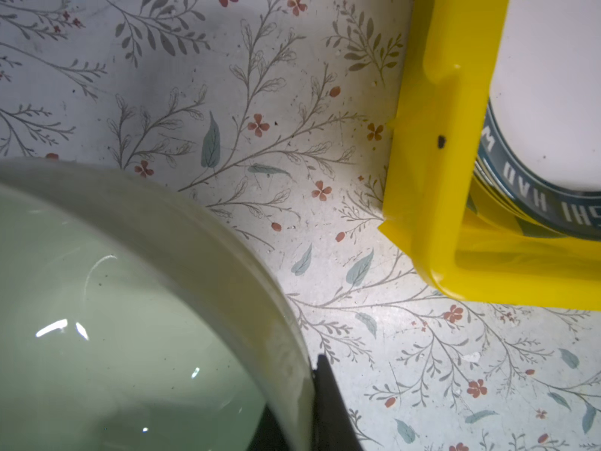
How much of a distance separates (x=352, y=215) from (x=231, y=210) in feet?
0.296

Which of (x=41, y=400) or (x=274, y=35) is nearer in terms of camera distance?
(x=41, y=400)

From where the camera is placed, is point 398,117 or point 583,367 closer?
point 398,117

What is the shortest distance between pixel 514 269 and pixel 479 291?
0.019 metres

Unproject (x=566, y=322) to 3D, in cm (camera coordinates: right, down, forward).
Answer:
(22.7, 7.7, 21.4)

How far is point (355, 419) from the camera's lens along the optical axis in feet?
0.741

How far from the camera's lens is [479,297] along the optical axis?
0.102 m

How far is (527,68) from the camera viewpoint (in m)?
0.141

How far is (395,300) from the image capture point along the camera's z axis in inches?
8.11

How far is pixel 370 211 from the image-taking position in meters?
0.192

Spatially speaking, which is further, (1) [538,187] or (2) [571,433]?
(2) [571,433]

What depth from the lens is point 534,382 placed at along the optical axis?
22.4cm

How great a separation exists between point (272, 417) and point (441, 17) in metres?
0.125

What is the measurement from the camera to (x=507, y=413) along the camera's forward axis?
22.9 cm

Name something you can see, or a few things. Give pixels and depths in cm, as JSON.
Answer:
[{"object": "pale green bowl", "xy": [78, 312], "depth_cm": 12.5}]

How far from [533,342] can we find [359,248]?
175 millimetres

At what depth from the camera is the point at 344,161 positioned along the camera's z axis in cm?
18.5

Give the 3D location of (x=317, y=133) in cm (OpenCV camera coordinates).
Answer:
(1.2, -6.1, 18.1)
